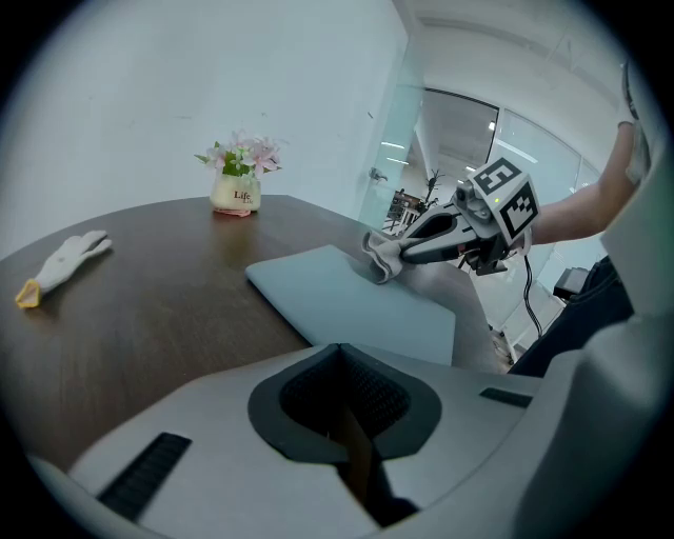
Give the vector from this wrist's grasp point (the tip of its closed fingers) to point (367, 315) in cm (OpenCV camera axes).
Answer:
(2.0, -0.6, 4.8)

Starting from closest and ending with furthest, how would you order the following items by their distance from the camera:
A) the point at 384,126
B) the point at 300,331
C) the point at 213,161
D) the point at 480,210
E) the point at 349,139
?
1. the point at 300,331
2. the point at 480,210
3. the point at 213,161
4. the point at 349,139
5. the point at 384,126

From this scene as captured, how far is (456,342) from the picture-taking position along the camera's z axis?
0.541 ft

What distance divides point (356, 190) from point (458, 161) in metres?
4.042

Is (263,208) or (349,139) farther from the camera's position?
(349,139)

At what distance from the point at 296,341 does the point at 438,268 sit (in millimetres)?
392

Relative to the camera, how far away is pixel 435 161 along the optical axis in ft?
10.535

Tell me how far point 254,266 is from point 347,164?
3.529 ft

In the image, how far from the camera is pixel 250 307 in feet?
0.459

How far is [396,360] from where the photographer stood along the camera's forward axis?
0.080m

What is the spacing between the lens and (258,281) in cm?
15.7

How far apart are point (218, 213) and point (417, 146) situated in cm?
396.3

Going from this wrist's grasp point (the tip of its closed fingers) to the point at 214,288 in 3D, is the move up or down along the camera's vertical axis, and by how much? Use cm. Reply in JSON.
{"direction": "up", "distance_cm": 3.2}

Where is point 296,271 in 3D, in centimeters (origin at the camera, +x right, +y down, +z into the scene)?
(-5.3, 0.3, 18.9)

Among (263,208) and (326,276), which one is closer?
(326,276)

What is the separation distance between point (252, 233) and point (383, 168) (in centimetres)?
134.7

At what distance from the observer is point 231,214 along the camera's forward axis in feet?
1.073

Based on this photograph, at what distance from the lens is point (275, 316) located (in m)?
0.141

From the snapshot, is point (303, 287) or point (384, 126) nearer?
point (303, 287)

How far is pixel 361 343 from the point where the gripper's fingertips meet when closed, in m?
0.029

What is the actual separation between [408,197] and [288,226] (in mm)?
4035

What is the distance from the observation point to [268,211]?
1.356 feet

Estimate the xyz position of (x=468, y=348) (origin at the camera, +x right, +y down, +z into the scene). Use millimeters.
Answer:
(165, 103, 159)

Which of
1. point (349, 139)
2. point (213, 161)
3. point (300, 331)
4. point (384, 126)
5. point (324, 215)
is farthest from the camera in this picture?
point (384, 126)

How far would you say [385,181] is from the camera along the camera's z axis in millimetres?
1313

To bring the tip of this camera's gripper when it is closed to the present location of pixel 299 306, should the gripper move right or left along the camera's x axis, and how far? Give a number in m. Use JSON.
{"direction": "left", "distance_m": 0.045}

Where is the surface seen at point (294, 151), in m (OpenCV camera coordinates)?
(-0.209, -0.544, 0.622)
